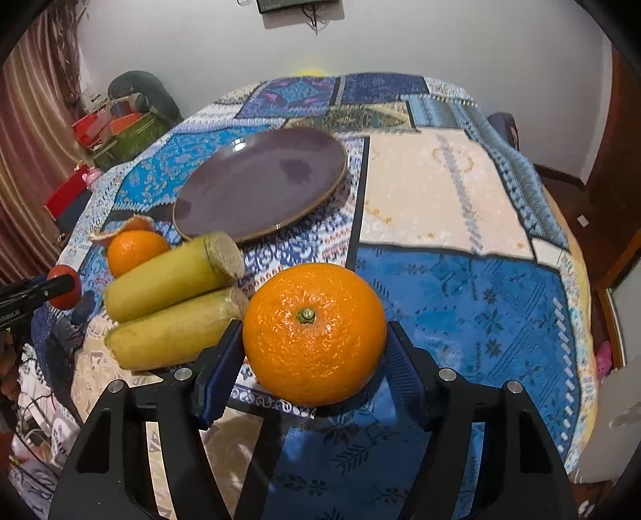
Input: With respect to the dark purple plate seen at (263, 181), is the cloth seen at (439, 213) on the right or the left as seen in the photo?
Output: Right
Input: When the orange seen at (315, 329) is moved to the cloth seen at (439, 213), is the motion up or down in the image?
Output: Up
Input: in the frame, does the cloth seen at (439, 213) sit left or right of the orange seen at (315, 329)?
Output: Right
